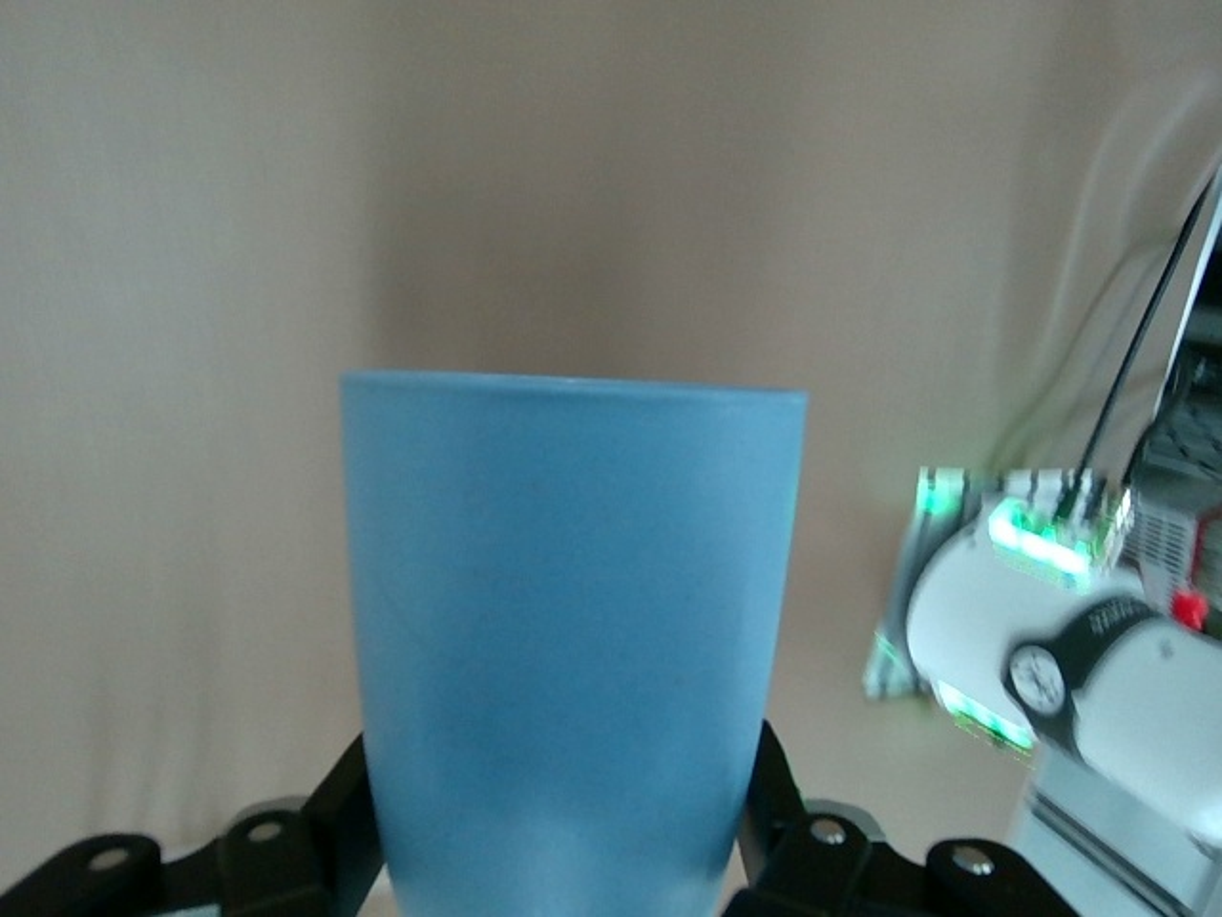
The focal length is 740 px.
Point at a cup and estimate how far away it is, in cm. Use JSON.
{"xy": [569, 640], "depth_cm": 9.6}
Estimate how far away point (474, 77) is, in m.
0.361
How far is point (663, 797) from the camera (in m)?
0.108
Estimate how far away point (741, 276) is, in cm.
44.7
